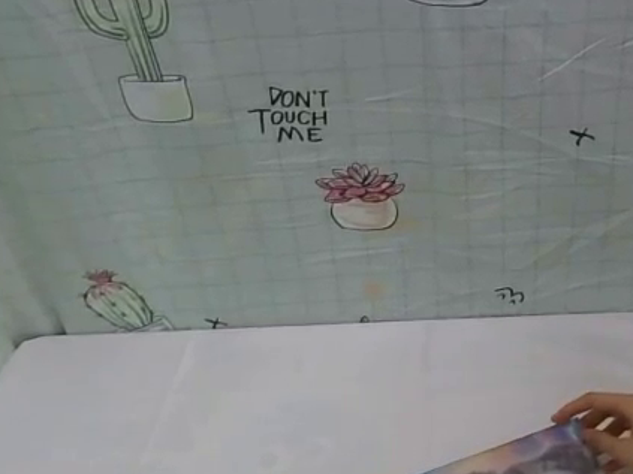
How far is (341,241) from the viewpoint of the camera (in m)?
0.730

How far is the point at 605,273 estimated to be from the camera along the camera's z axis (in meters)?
0.701

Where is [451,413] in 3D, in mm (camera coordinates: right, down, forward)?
(128, 184, 657)

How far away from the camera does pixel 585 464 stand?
548mm

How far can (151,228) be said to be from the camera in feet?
2.465

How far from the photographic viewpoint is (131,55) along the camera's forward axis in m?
0.638

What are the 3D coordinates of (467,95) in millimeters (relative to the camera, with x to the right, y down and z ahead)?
(133, -139, 605)

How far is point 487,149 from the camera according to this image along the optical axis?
636 mm

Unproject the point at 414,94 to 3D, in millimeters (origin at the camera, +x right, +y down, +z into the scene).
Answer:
(87, -140, 616)

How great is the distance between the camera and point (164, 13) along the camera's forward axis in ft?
1.990

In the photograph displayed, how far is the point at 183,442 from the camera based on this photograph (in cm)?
69.2

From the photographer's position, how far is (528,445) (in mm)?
562
